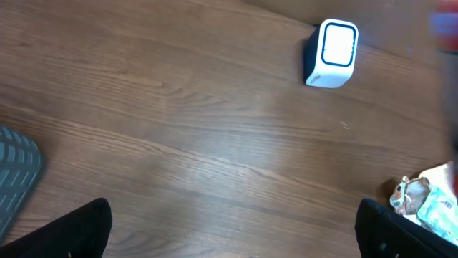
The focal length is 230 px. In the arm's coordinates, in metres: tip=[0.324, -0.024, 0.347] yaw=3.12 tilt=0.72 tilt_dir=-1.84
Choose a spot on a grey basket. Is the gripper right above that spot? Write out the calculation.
Grey basket: at (18, 168)
Going straight down, the gripper lands at: (188, 192)
Error right in the picture ≈ -0.241 m
Error up in the picture ≈ 0.031 m
Picture right, in the arm's axes = (cos(yaw), sin(yaw)) = (cos(3.12), sin(3.12)) = (-1.000, 0.022)
Picture up, in the arm's axes = (-sin(yaw), cos(yaw)) = (-0.022, -1.000)
Move = error right × picture right + error up × picture up = -0.241 × (-1.000, 0.022) + 0.031 × (-0.022, -1.000) = (0.240, -0.036) m
Target = tip + move = (0.324, -0.024) + (0.240, -0.036) = (0.564, -0.060) m
Length of the move = √(0.240² + (-0.036)²) = 0.243 m
Lined up (within 0.02 m)? 0.243 ≥ 0.02, so no
